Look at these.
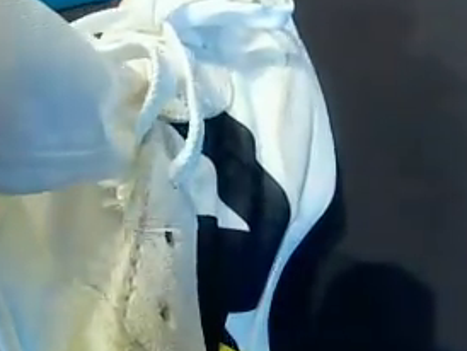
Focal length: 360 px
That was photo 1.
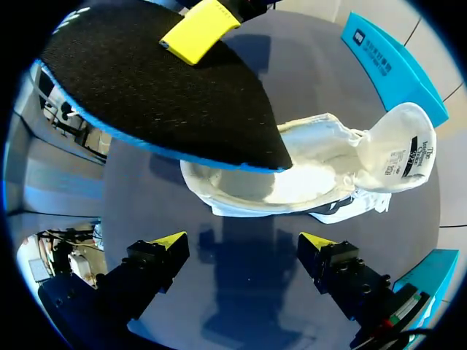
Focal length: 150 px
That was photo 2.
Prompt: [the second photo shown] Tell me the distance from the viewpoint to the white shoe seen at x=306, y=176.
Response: 192 mm.

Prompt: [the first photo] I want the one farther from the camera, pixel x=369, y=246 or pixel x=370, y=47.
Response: Pixel x=370, y=47 is farther.

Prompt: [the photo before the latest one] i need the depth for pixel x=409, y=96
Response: Maybe 236 mm.

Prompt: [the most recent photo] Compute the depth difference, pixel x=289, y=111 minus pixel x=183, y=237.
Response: That's about 120 mm.

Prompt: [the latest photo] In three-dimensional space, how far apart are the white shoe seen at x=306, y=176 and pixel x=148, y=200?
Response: About 240 mm.

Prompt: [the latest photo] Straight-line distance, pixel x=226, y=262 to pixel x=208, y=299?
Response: It comes to 77 mm.

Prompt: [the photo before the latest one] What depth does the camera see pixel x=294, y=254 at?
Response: Roughly 221 mm.

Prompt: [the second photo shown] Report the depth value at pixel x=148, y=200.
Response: About 211 mm.

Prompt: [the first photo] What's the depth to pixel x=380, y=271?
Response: About 204 mm from the camera.

